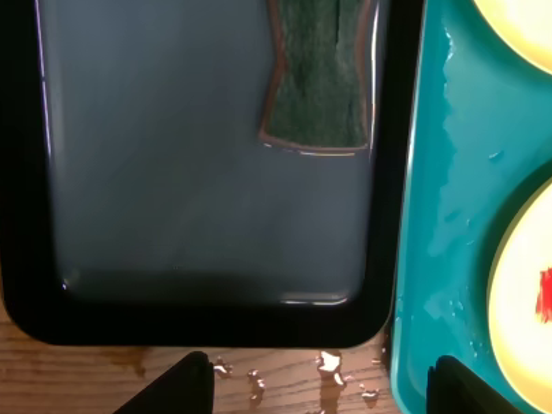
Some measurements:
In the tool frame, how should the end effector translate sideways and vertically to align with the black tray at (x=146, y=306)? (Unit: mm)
left: 99 mm and down: 82 mm
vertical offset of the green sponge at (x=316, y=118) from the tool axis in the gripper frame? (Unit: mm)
up: 22 mm
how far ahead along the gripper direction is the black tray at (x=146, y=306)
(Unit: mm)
approx. 132 mm
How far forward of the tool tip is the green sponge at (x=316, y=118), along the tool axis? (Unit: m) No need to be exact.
approx. 0.14 m
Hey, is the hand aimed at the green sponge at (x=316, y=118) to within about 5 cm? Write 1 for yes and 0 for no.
1
